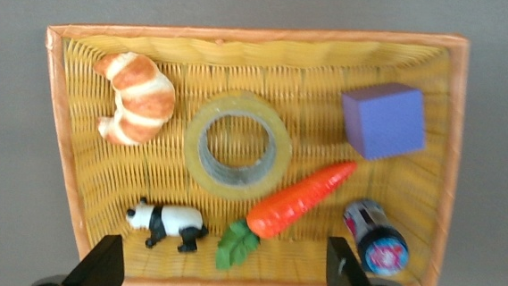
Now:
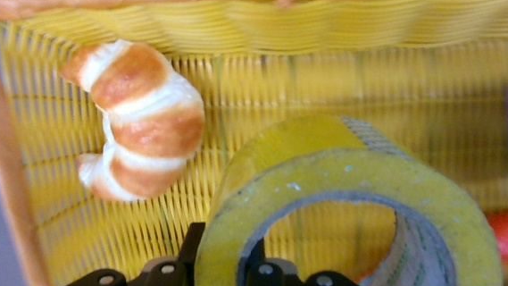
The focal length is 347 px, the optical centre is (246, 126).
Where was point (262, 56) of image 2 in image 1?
[210, 66]
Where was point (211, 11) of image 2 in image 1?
[182, 42]
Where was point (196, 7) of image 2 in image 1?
[175, 40]
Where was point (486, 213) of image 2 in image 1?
[331, 162]
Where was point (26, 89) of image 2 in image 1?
[74, 75]
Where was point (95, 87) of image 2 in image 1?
[116, 77]
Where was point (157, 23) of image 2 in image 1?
[153, 46]
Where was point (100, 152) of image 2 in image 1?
[111, 115]
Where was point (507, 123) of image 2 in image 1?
[341, 112]
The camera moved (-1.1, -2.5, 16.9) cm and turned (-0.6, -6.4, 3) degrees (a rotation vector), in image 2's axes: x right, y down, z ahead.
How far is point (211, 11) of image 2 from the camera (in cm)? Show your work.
Same point in image 1: (182, 42)
Lens distortion: small
With the camera's turn undone = (182, 42) rotated by (0.6, 6.4, -3) degrees = (217, 42)
Shift in y = 42 - 11 = 31 px
Pixels from centre = 42 - 126 = -84 px
Depth = (focal length × move down - pixels from centre × move ahead) / shift = (347 × (-2.5) - (-84) × 16.9) / 31 = (-867.5 - (-1419.6)) / 31 = 552.1 / 31 = 17.8 cm
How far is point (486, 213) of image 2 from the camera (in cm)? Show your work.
Same point in image 1: (331, 162)
Lens distortion: small
With the camera's turn undone = (331, 162) rotated by (0.6, 6.4, -3) degrees = (375, 154)
Shift in x = 375 - 486 = -111 px
Pixels from centre = 375 - 246 = 129 px
Depth = (focal length × move right - pixels from centre × move ahead) / shift = (347 × (-1.1) - 129 × 16.9) / (-111) = (-381.7 - 2180.1) / (-111) = -2561.8 / (-111) = 23.1 cm
